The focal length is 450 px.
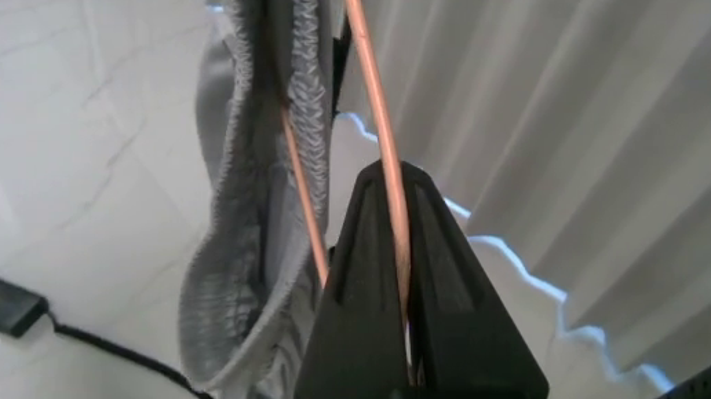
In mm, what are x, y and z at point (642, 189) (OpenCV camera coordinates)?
(721, -26, 1112)

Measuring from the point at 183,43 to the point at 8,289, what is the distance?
1.356 metres

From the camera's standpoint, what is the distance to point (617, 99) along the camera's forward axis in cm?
108.0

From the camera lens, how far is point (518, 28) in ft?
3.942

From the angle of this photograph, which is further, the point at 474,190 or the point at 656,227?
the point at 474,190

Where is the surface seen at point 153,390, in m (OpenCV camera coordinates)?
(-0.459, 0.433, 1.014)

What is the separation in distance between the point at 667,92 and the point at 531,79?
1.107ft

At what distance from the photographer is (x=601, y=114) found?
3.690 feet

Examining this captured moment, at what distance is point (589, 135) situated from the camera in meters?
1.169

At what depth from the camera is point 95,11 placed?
80.71 inches

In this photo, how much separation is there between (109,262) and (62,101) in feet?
2.475

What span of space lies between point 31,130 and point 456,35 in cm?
142.5

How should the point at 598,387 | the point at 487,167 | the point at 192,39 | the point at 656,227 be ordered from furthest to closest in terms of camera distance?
the point at 192,39, the point at 487,167, the point at 598,387, the point at 656,227

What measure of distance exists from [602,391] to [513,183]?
0.634 metres

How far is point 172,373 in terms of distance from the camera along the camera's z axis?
3.412 ft

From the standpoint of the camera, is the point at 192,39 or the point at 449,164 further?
the point at 192,39

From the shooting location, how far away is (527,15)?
1.172 meters

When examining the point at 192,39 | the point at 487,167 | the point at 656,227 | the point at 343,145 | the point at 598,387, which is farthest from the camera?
the point at 192,39

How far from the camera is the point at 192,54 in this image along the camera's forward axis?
1976 millimetres

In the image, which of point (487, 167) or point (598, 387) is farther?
point (487, 167)

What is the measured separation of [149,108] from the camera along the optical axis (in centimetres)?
167.5

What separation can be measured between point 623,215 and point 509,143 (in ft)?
1.186

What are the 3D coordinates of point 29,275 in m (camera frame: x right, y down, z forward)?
(-0.838, 0.196, 1.132)
